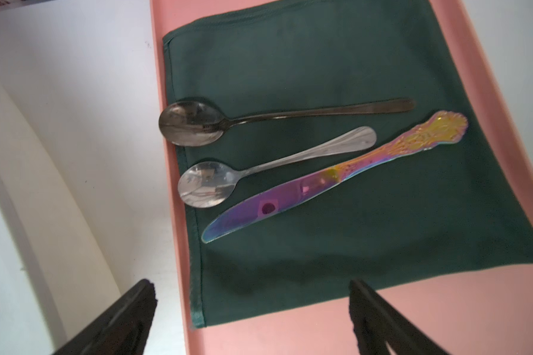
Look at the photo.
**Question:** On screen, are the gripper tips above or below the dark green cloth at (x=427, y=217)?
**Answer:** below

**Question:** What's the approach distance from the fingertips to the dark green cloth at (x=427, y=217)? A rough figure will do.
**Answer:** 6 cm

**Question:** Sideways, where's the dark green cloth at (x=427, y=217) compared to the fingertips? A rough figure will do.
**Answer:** 13 cm to the right

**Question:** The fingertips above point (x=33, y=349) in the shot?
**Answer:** yes

